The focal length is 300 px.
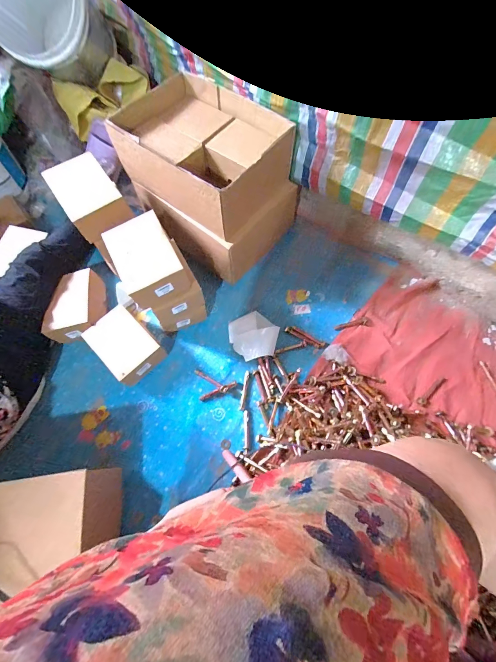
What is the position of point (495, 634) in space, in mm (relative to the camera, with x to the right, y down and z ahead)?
(211, 259, 255)

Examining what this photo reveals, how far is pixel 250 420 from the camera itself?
2.696 ft

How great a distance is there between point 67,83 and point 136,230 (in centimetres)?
65.7

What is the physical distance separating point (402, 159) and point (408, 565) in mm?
770

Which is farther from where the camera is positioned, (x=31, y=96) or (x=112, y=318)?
(x=31, y=96)

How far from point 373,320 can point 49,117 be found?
49.30 inches

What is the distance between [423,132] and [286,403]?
2.258 feet

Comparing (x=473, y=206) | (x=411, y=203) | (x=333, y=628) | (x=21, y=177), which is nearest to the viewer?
(x=333, y=628)

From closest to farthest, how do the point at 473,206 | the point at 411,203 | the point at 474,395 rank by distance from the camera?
the point at 473,206, the point at 411,203, the point at 474,395

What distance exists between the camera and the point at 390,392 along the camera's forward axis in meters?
0.86

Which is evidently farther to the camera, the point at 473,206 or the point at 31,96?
the point at 31,96

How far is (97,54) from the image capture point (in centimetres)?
91.2

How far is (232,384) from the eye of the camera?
851 mm

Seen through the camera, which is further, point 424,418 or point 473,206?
point 424,418

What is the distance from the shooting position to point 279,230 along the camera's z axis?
3.226 ft

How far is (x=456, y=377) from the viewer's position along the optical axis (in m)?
0.88

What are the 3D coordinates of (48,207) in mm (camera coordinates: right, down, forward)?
(-726, -451, 1089)

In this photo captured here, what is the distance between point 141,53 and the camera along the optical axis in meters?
1.00

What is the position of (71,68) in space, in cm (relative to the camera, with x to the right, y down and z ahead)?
(-53.2, -78.8, 89.9)

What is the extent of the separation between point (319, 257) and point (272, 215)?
0.758ft

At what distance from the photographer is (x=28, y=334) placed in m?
0.82

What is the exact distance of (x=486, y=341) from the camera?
2.989ft

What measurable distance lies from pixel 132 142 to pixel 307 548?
0.87 meters
